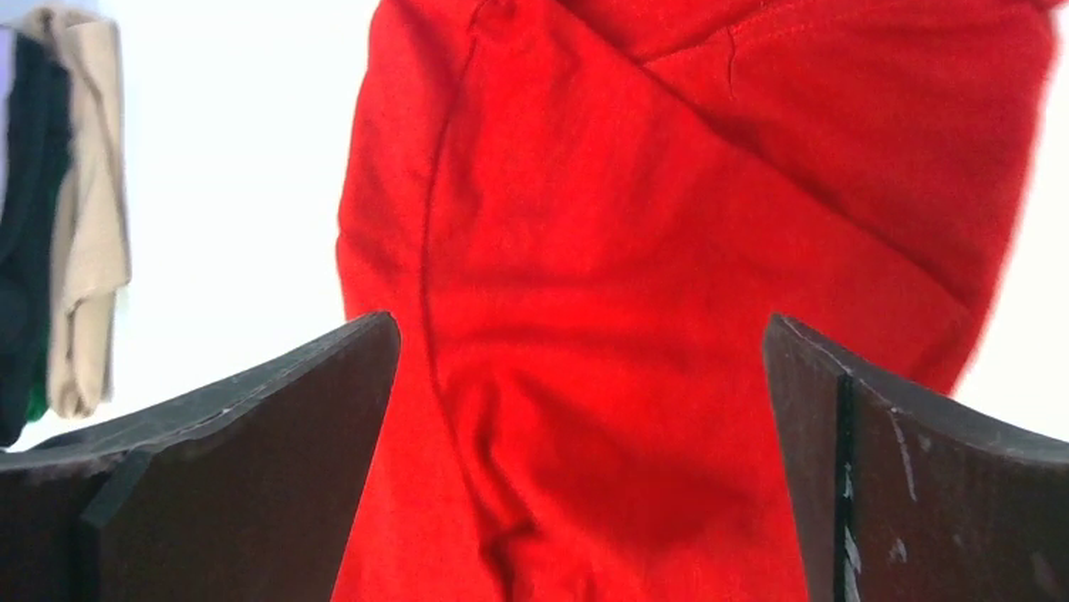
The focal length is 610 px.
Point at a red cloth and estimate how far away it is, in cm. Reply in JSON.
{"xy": [684, 143], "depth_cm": 19.7}
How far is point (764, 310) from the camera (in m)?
0.189
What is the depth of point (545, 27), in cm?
21.5
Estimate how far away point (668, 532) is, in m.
0.202
